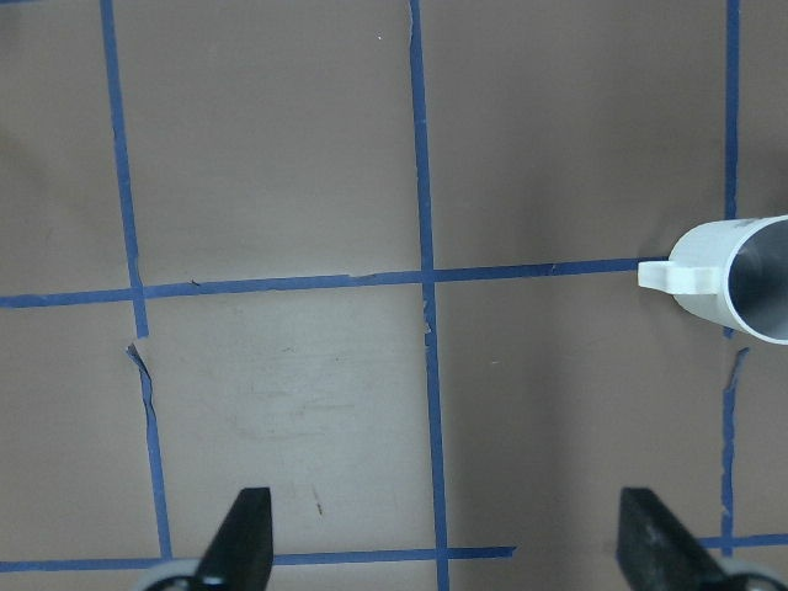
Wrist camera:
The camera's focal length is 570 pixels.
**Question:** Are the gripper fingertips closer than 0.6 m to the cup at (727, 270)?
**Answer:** Yes

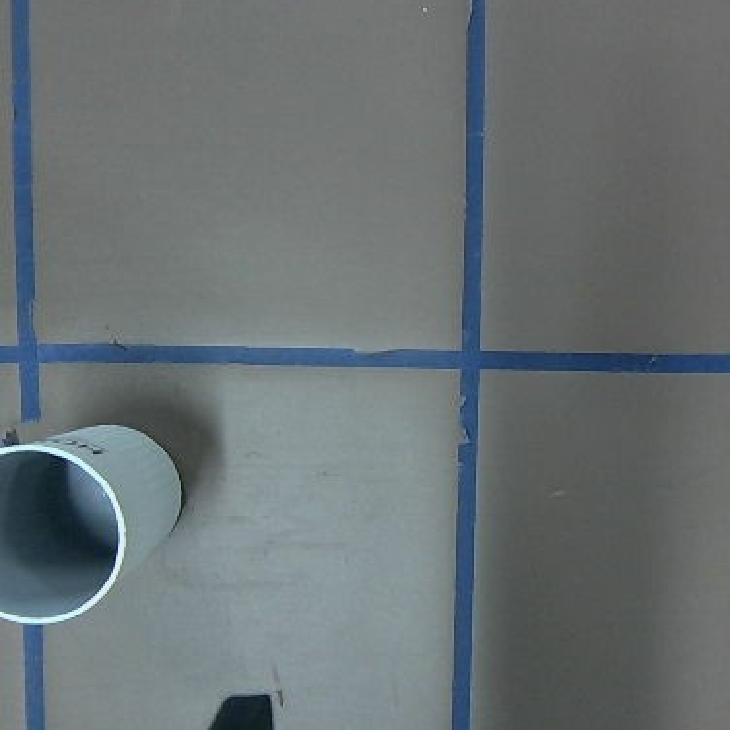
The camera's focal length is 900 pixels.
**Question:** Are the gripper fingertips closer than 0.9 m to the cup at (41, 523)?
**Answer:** Yes

